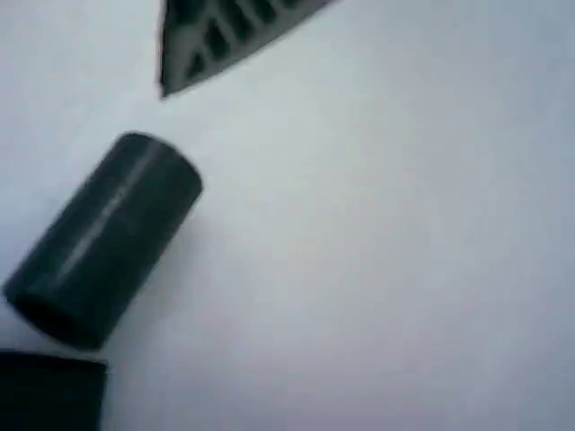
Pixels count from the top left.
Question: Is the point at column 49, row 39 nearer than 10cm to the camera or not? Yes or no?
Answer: No

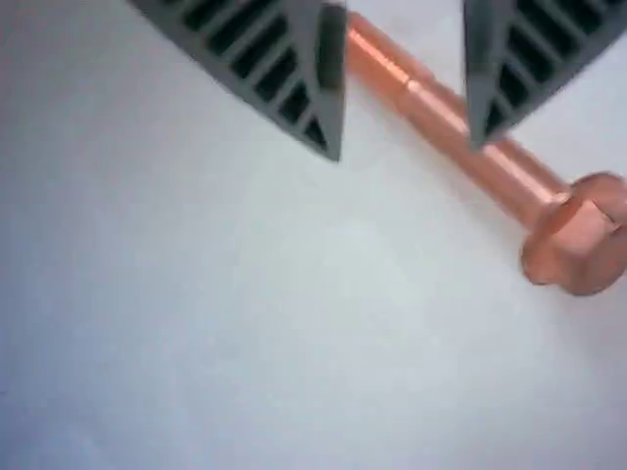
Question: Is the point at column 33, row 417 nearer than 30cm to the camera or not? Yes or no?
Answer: Yes

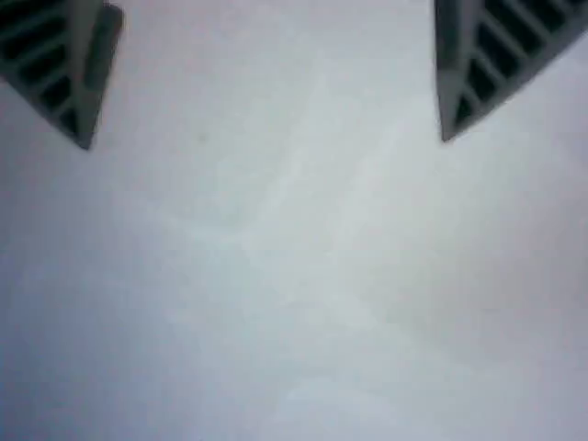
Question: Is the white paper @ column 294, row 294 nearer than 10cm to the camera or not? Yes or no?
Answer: No

